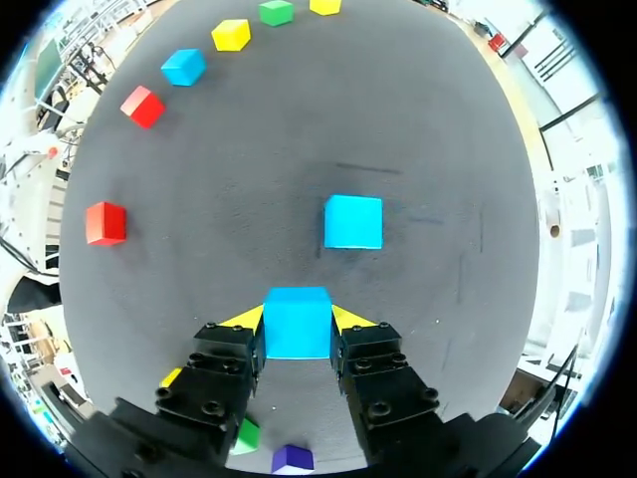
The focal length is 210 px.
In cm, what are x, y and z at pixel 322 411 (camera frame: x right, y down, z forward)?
(1.5, 15.4, 13.1)

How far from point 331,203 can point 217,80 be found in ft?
0.553

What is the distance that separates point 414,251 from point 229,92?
8.20 inches

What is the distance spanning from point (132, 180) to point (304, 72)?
0.617 ft

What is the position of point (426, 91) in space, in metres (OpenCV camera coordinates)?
(0.131, -0.153, 0.161)

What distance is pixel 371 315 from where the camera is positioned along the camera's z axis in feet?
0.460

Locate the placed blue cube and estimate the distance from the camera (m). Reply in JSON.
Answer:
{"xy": [352, 221], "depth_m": 0.116}

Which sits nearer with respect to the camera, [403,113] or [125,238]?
[125,238]

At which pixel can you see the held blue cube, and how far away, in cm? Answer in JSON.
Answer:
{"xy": [297, 334], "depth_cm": 8.3}

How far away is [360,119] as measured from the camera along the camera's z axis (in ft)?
0.503

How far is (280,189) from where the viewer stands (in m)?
0.145

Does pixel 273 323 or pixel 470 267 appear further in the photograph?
pixel 470 267

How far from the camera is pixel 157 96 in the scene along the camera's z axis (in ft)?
0.488

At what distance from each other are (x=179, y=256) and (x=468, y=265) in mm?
242

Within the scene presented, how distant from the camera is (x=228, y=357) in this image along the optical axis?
6.3 centimetres

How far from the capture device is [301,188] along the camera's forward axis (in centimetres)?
14.6

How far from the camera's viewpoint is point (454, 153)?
0.156m

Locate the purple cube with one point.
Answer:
(292, 458)

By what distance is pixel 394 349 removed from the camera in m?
0.063
